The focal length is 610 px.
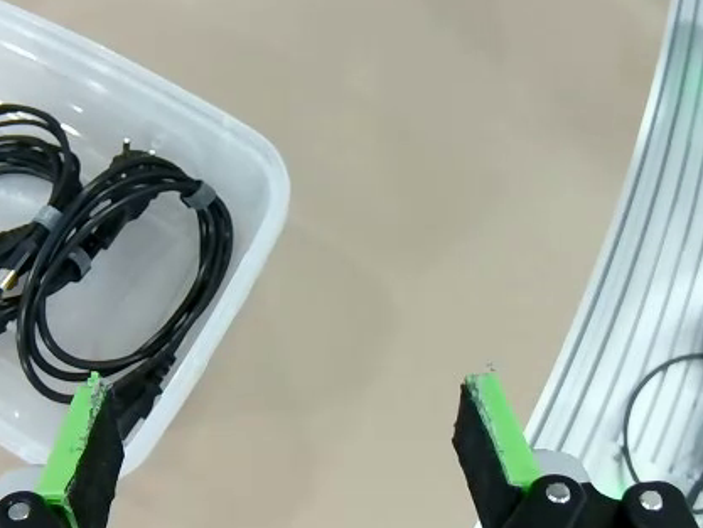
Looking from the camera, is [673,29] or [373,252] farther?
[673,29]

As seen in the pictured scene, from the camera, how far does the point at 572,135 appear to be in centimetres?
49.8

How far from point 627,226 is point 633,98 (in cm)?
18.6

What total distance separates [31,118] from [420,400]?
0.336 m

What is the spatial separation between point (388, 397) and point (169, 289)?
0.551 ft

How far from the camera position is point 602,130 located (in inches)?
19.92

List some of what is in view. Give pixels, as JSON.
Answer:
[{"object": "clear bin", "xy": [258, 181]}]

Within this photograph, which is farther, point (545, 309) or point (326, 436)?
point (545, 309)

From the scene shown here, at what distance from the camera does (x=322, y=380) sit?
41.0 cm

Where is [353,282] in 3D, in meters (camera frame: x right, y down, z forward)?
(0.001, 0.013, 0.432)

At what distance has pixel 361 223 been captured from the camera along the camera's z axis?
444 millimetres

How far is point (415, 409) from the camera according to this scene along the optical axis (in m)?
0.417

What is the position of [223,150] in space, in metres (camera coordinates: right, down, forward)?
(-0.071, -0.063, 0.334)

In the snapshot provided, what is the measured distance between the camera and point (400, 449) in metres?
0.408

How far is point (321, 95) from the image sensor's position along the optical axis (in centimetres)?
46.5

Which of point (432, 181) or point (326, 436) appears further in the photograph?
point (432, 181)

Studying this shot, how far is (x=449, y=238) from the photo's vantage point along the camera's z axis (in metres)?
0.453

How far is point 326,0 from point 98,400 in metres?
0.444
